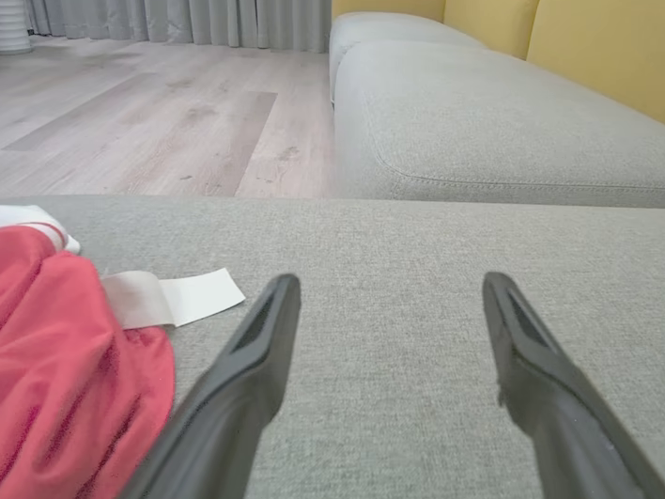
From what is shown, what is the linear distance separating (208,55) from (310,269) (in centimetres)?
312.9

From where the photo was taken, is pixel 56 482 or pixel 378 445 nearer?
pixel 56 482

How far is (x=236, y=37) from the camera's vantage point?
3.449 m

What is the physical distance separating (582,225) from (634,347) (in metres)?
0.146

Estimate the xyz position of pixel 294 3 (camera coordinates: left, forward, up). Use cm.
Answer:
(26.6, 334.5, 176.9)

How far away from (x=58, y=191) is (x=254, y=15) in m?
2.633

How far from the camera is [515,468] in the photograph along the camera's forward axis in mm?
152

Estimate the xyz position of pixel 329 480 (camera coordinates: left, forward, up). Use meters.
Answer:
(0.001, 0.152, -0.077)

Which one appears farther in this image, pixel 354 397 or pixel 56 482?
pixel 354 397

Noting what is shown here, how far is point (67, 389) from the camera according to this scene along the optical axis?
0.492 feet

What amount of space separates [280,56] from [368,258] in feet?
10.382

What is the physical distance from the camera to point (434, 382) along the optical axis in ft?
0.609

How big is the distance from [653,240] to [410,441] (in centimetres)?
25.2

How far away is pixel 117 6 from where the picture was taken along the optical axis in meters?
3.342

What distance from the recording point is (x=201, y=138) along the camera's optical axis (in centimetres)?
164.1

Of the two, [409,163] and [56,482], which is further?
[409,163]

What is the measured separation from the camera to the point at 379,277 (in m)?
0.254

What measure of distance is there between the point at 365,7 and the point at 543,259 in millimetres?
2674

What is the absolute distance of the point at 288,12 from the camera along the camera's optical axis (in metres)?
3.374

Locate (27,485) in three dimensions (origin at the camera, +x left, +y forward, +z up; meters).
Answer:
(0.079, 0.125, -0.061)

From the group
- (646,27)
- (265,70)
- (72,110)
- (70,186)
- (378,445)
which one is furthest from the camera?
(265,70)

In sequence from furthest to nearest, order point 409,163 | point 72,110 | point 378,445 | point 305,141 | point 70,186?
point 72,110
point 305,141
point 70,186
point 409,163
point 378,445

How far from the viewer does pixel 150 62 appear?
9.032ft
